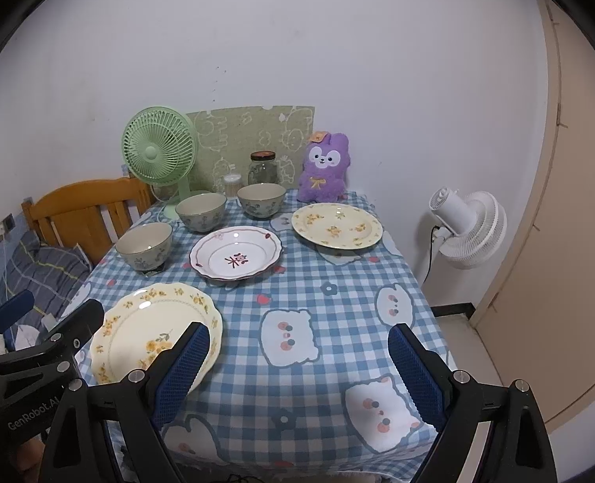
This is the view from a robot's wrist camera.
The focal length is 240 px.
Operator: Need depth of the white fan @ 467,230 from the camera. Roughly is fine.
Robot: Roughly 64 cm.
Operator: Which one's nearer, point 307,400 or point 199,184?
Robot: Going with point 307,400.
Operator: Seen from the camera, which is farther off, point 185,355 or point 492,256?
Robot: Point 492,256 is farther.
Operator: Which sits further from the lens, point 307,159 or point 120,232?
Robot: Point 120,232 is further away.
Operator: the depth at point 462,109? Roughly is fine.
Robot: Maybe 62 cm.
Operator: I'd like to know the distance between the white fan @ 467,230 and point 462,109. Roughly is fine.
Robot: Around 44 cm.
